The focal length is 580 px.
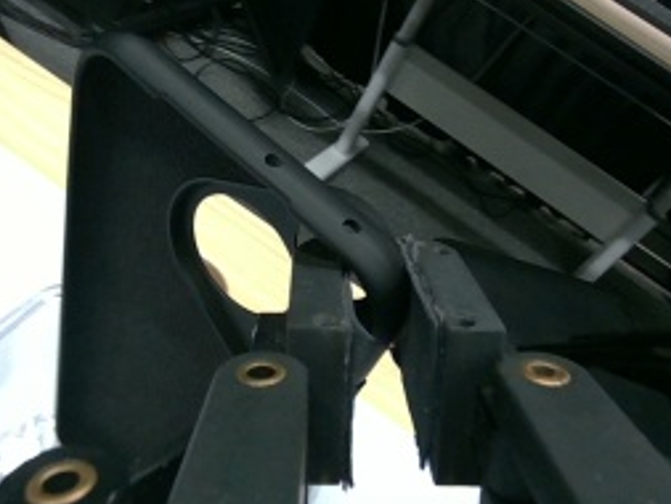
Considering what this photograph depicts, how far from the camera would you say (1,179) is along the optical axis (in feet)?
0.938

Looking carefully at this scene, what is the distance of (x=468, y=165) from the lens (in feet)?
6.530

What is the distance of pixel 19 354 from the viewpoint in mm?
161

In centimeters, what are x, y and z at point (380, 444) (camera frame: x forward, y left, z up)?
(27.5, -2.1, -9.2)

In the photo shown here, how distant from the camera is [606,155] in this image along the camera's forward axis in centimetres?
168.0

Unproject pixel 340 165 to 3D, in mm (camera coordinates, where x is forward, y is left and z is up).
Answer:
(1641, -14, 245)

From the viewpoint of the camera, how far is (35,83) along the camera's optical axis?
0.382 m

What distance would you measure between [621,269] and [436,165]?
0.716 metres

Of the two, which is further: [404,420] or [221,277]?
[221,277]

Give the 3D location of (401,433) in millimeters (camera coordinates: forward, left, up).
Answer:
(286, -33, -90)

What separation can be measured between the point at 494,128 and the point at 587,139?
0.375 m

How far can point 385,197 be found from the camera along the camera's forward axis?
1664mm

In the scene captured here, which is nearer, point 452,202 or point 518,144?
point 518,144

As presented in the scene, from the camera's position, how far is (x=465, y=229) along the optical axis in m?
1.729

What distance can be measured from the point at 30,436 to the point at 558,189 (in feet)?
4.811

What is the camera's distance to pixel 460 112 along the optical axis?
1.491m

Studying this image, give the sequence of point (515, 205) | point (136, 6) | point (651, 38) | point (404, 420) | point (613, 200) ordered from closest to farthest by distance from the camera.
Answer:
point (404, 420) < point (651, 38) < point (613, 200) < point (136, 6) < point (515, 205)

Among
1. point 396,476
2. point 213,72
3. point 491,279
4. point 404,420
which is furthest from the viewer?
point 213,72

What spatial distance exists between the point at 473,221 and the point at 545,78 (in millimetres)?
455

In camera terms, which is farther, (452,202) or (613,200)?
(452,202)

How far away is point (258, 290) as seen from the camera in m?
0.342

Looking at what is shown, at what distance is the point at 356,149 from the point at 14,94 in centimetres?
138.4

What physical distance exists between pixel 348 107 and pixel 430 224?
0.526m
